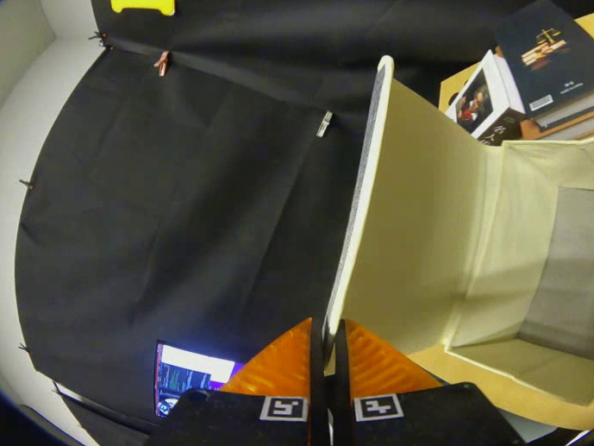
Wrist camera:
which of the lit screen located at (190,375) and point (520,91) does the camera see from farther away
The lit screen located at (190,375)
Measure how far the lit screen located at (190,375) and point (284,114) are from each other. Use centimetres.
117.9 centimetres
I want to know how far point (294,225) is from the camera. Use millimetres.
997 millimetres
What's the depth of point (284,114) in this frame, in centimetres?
100.4 centimetres
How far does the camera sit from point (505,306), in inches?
10.6 inches
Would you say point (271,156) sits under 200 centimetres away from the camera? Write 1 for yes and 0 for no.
1
